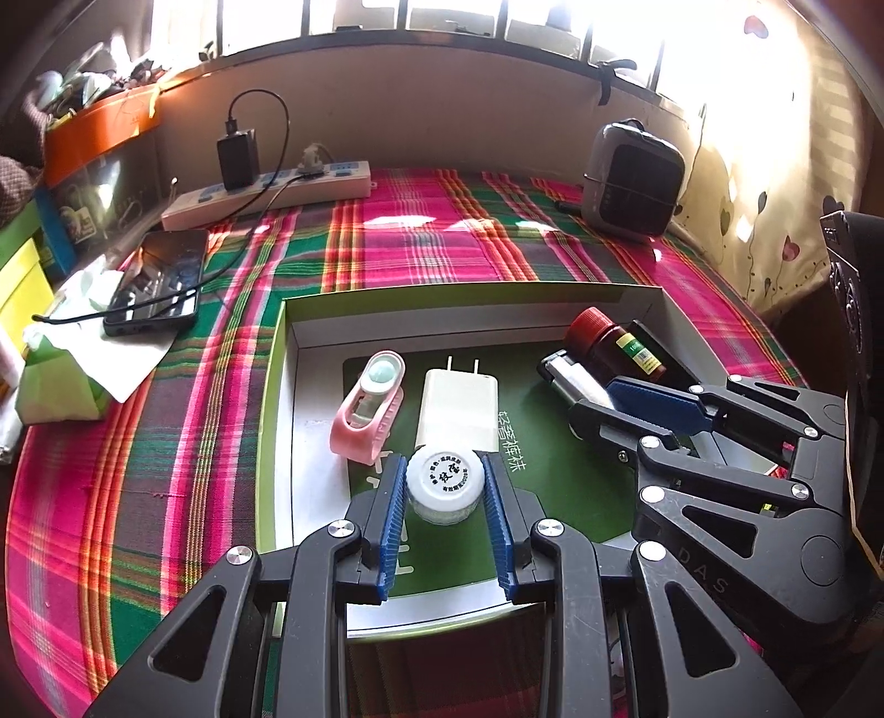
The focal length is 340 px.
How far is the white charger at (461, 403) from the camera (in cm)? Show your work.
Physical size: about 3.1 cm
Opposite edges: (422, 402), (497, 405)
Size in the image = sqrt((497 - 422)^2 + (405 - 402)^2) = 75 px
Depth = focal length * physical size / size in the image = 340 * 3.1 / 75 = 14.1 cm
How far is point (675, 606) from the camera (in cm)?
4.6
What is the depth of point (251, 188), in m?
0.289
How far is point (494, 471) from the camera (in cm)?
10.5
